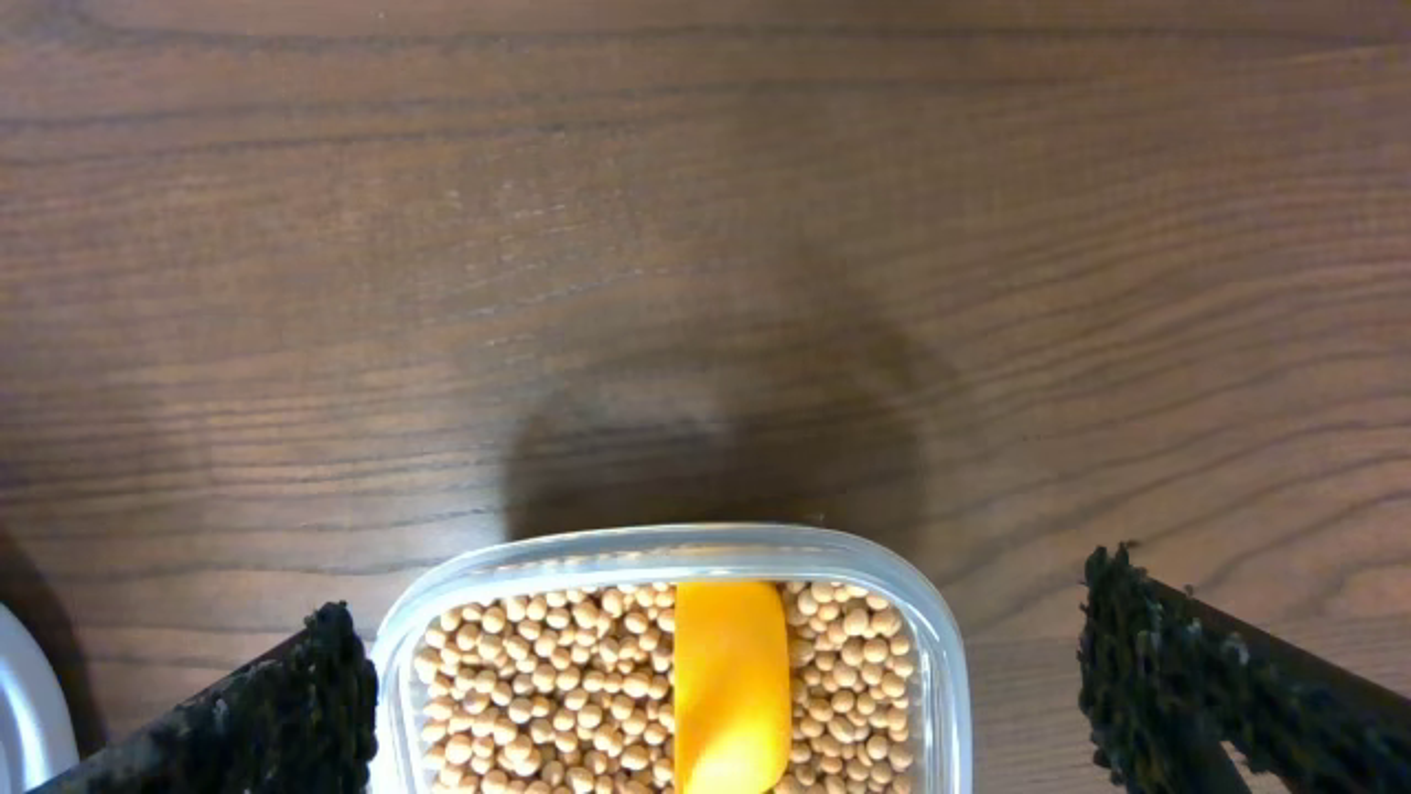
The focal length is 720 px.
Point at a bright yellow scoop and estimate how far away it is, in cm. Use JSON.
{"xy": [733, 640], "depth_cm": 18.8}
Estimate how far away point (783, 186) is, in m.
0.236
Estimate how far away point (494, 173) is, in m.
0.237
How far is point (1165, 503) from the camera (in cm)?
25.2
